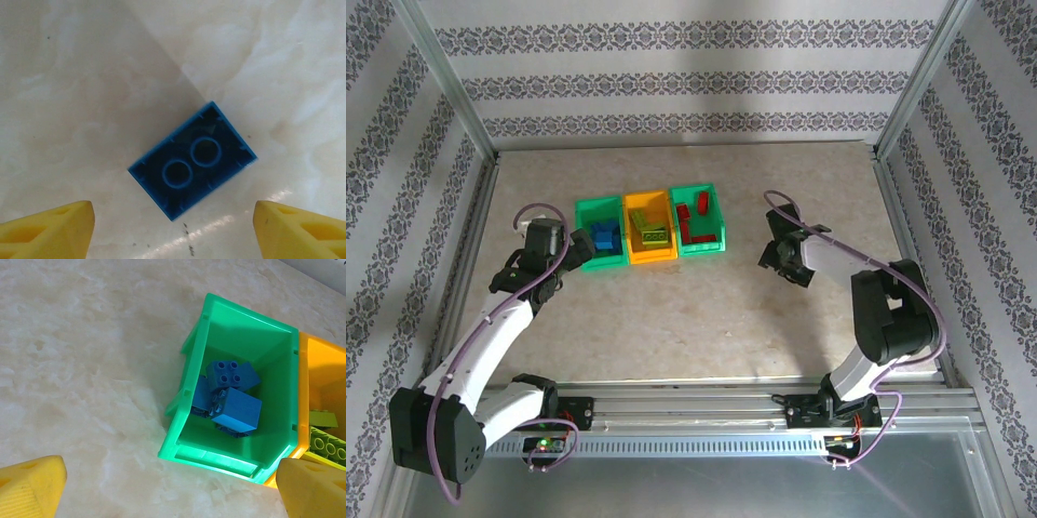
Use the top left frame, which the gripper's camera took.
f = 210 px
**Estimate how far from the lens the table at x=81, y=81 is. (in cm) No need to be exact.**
11 centimeters, roughly.

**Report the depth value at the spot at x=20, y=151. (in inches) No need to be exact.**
It's 5 inches away.

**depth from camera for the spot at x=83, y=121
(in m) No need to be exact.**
Somewhere near 0.12 meters.

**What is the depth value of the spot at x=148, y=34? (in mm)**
Around 109 millimeters.

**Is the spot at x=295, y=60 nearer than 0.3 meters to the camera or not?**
yes

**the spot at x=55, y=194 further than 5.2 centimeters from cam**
yes

